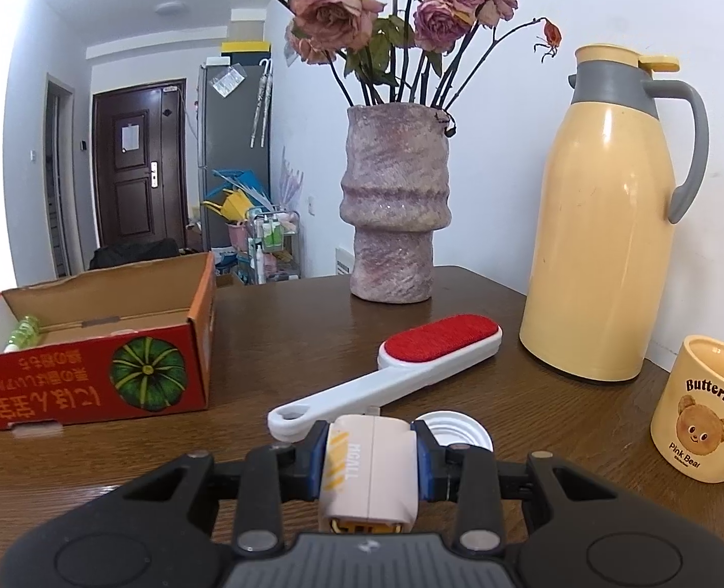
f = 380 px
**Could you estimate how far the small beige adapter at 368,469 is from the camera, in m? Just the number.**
0.100

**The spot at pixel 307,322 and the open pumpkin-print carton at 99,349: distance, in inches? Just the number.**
9.1

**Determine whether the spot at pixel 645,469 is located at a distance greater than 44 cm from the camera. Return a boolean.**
False

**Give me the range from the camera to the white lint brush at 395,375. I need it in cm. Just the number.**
26.5

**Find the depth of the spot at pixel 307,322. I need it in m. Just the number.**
0.409

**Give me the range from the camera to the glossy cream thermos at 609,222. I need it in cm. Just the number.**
25.9

